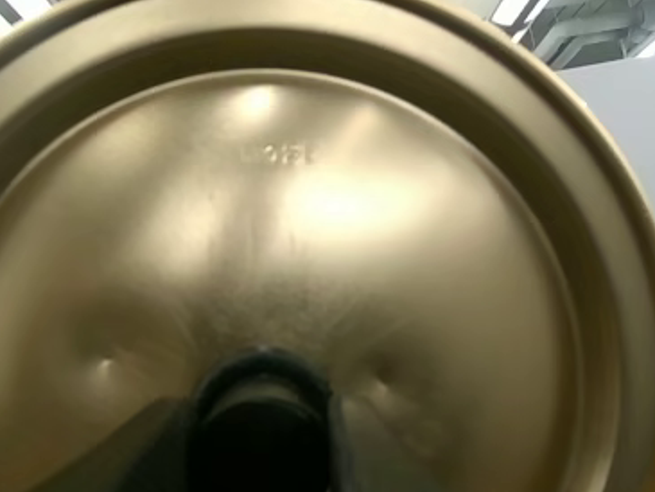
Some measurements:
Q: From the camera's point of view, is the round golden metal lid near (257, 218) more than 20 centimetres away?
A: Nope
Q: From the camera's point of view, is the spot at (15, 193) more than 10 centimetres away?
A: Yep
Q: From the camera's point of view, is the spot at (194, 324) more than 30 centimetres away?
A: Nope
